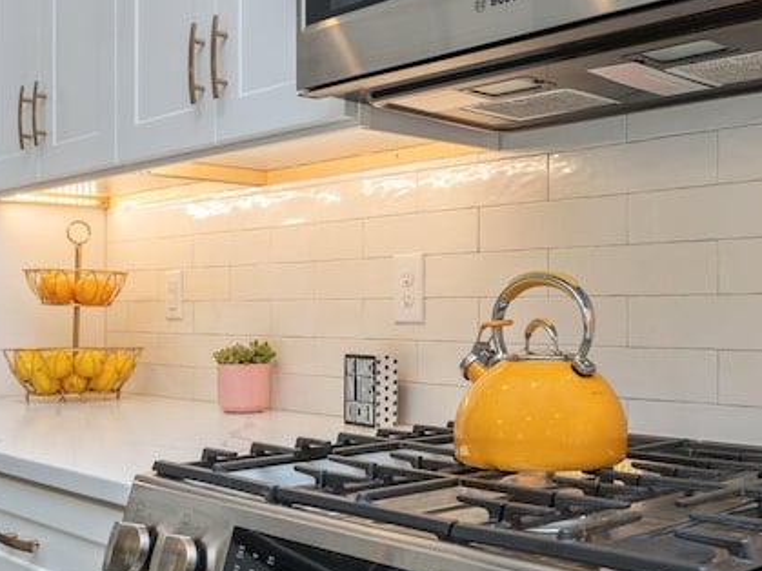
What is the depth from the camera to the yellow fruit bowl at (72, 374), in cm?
245.3
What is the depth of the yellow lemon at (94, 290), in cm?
252.1
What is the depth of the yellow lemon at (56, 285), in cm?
248.8
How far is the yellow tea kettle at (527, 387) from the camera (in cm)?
115.2
